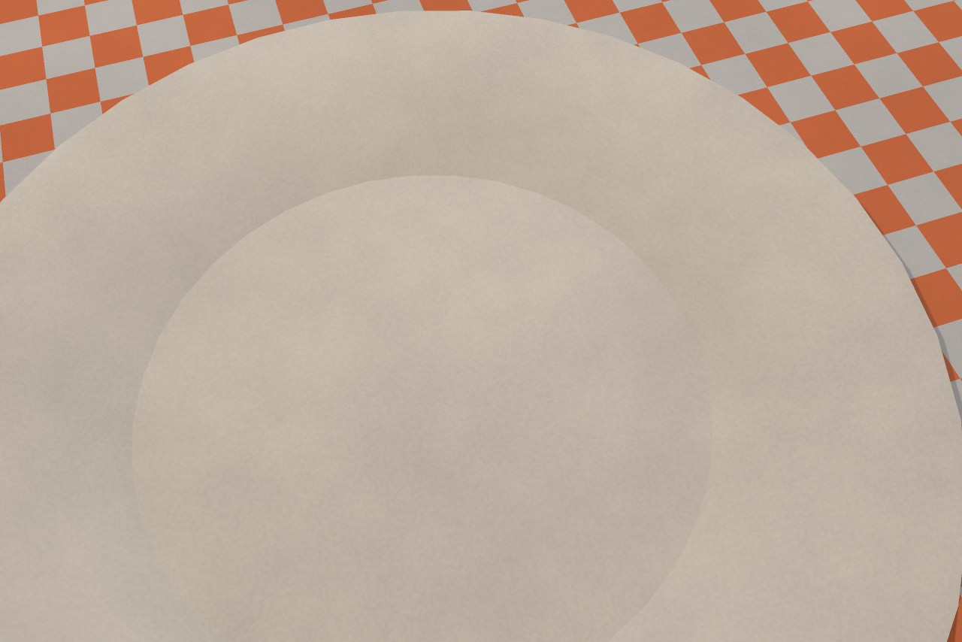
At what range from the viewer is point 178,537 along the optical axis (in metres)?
0.181

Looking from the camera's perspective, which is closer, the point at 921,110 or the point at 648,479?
the point at 648,479

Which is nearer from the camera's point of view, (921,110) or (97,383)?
(97,383)

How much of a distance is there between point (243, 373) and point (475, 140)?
80 millimetres

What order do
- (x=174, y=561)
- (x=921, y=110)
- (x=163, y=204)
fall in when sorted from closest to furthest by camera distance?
(x=174, y=561) < (x=163, y=204) < (x=921, y=110)

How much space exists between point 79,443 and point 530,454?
0.092m

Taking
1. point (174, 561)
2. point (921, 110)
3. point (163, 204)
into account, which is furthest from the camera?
point (921, 110)

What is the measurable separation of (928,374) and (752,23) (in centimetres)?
11.9

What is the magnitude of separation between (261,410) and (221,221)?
0.164ft

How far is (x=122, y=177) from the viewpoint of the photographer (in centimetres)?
21.5

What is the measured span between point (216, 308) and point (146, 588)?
0.206ft

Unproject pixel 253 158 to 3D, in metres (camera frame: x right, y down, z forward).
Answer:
(-0.055, -0.039, 0.222)

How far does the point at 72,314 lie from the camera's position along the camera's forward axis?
0.654ft

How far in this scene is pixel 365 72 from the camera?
0.761 feet

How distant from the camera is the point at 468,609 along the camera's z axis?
0.173m

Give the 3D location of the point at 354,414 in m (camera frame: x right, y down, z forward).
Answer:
(-0.027, 0.020, 0.194)

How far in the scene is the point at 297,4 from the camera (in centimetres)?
26.3

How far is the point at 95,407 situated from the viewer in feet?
0.630

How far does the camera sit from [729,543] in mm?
176

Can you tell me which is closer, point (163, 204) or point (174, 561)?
point (174, 561)

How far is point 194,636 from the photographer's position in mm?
170

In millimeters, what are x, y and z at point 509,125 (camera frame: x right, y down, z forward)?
(7, -48, 227)

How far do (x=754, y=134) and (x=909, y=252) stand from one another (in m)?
0.046
